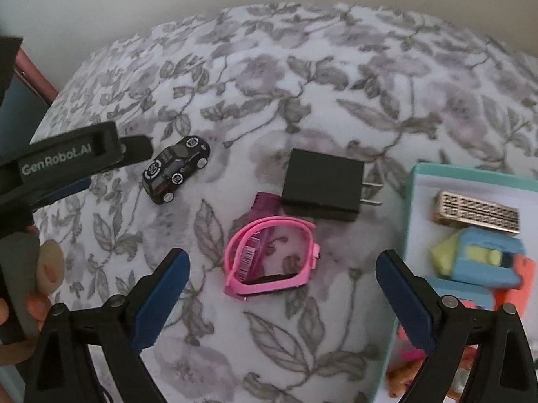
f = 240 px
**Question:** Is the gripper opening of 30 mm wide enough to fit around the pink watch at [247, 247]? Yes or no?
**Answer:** No.

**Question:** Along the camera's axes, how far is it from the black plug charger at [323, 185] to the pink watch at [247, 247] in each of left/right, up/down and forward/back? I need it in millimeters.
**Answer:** Left by 50 mm, down by 43 mm, forward by 9 mm.

